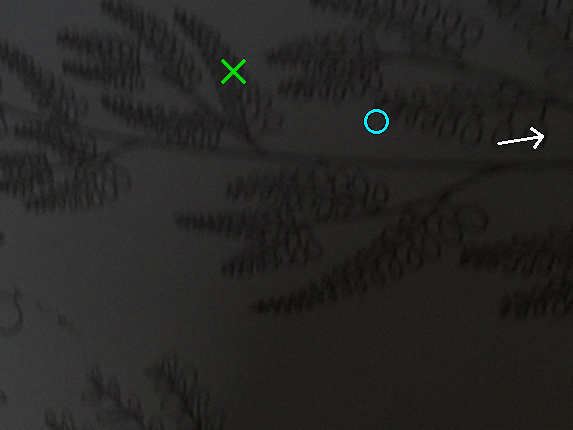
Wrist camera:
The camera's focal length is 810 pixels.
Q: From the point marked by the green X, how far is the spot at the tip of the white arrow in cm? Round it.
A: 3cm
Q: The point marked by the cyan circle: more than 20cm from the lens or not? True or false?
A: false
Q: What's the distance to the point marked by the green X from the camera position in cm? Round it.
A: 9cm
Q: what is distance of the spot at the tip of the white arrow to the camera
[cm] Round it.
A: 8cm
